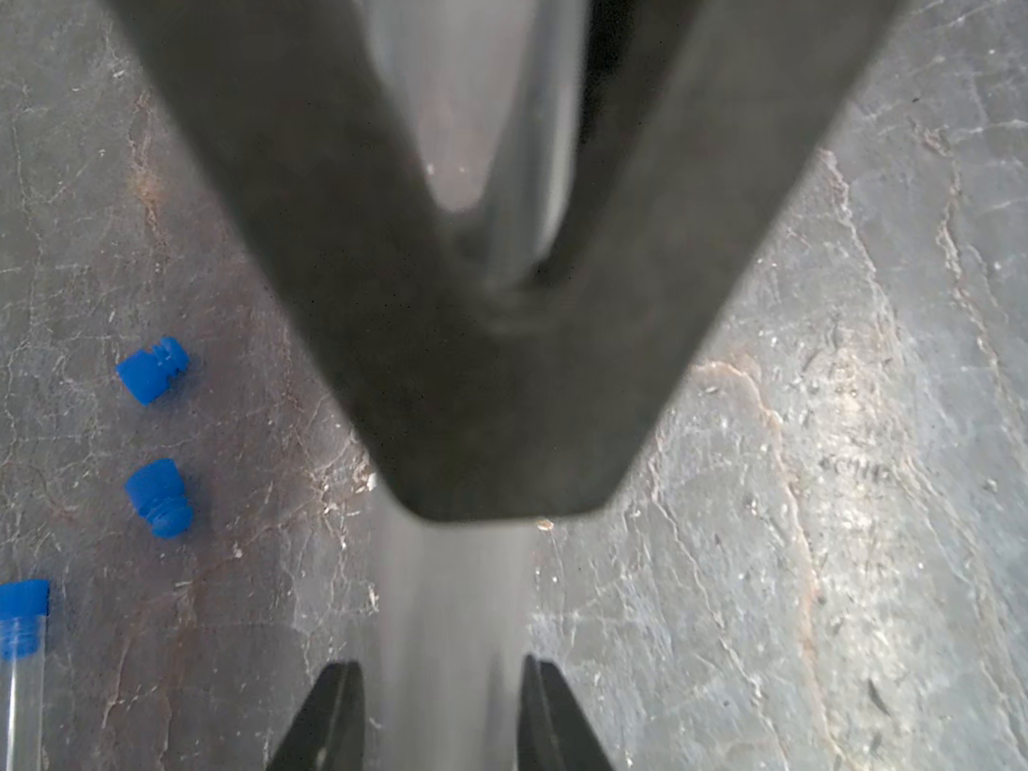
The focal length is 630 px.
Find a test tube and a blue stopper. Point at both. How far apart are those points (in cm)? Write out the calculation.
Test tube: at (21, 603), depth ≈ 19.9 cm
Blue stopper: at (158, 489), depth ≈ 20.4 cm
Gap across the image ≈ 5.3 cm
Depth gap = 20.4 − 19.9 = 0.5 cm
Distance = √(gap across the image² + depth gap²) = √(5.3² + 0.5²) = 5.3 cm
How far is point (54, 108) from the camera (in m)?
0.29
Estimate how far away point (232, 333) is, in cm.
23.1
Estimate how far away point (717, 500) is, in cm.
18.3
